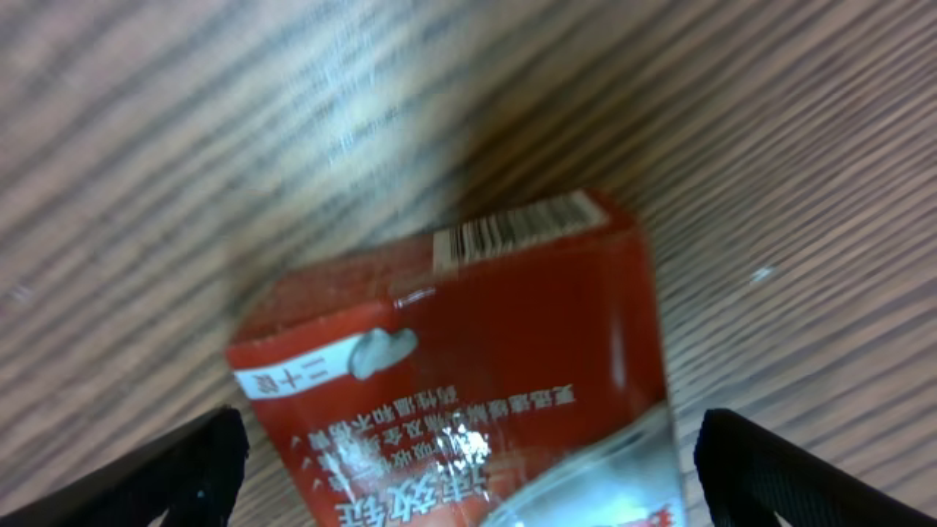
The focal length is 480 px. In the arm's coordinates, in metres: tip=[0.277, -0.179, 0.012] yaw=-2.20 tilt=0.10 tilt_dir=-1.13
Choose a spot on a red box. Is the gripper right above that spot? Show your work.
Red box: pixel (444, 357)
Going straight down, the gripper lands at: (463, 435)
Gap right in the image ≈ -0.003 m
Gap up in the image ≈ 0.023 m
Image right, in the arm's axes = (cos(yaw), sin(yaw)) = (cos(-2.20), sin(-2.20)) = (-0.589, -0.808)
Image up, in the arm's axes = (-sin(yaw), cos(yaw)) = (0.808, -0.589)
Move = gap right * image right + gap up * image up = -0.003 * (-0.589, -0.808) + 0.023 * (0.808, -0.589) = (0.020, -0.011) m
New position = tip + move = (0.277, -0.179) + (0.020, -0.011) = (0.297, -0.190) m
Distance to move = sqrt(0.020^2 + (-0.011)^2) = 0.023 m
Lined up (within 0.02 m)? 0.023 >= 0.02, so no
